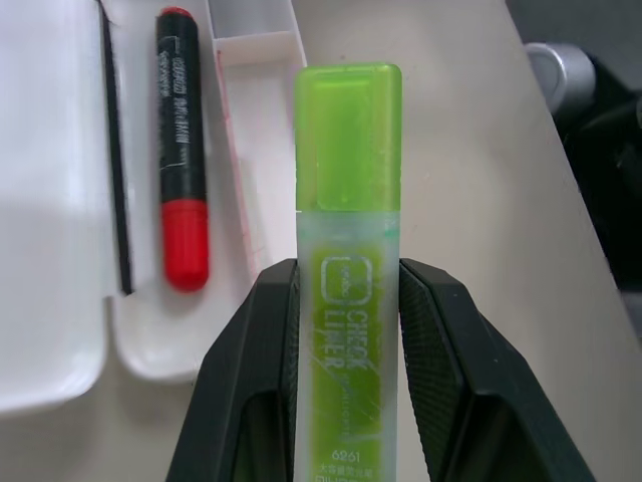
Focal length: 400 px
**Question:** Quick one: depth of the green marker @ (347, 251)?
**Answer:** 3.7 inches

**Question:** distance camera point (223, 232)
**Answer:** 6.3 inches

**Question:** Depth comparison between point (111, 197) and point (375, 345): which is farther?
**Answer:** Point (111, 197)

